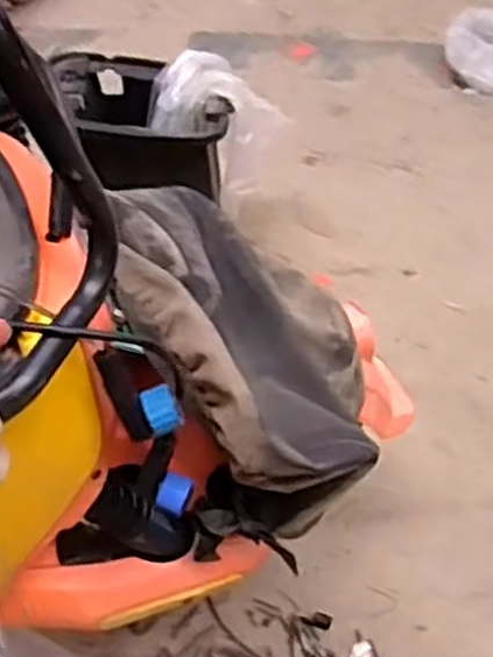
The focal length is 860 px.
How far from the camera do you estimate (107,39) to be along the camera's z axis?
8.296ft

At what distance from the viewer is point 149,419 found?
555 mm

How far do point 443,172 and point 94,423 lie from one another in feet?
4.365

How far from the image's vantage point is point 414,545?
1076 millimetres

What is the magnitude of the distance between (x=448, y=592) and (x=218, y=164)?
73.1 centimetres

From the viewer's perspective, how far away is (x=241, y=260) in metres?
0.722

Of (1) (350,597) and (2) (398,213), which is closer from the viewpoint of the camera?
(1) (350,597)

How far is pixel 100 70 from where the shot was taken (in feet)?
4.738

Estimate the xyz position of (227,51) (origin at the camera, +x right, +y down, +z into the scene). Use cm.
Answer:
(-5.2, -72.8, 233.9)

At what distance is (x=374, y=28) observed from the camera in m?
2.483

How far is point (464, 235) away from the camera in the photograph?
1.621 metres

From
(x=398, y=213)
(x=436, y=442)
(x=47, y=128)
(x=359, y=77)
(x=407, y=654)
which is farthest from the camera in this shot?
(x=359, y=77)

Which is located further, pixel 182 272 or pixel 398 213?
pixel 398 213

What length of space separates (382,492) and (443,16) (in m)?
1.780

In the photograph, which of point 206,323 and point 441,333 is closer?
point 206,323

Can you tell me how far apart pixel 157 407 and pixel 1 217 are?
0.549 ft

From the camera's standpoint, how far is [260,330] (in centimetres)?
72.5

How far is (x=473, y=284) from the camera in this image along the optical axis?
1.515m

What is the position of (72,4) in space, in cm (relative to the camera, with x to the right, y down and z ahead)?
(-54.7, -101.6, 275.9)

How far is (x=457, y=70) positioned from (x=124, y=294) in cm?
168.2

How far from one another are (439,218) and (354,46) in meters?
0.823

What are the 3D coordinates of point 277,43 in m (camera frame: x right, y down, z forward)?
(0.079, -0.741, 2.324)

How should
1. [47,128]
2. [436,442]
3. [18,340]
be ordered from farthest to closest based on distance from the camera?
[436,442]
[18,340]
[47,128]
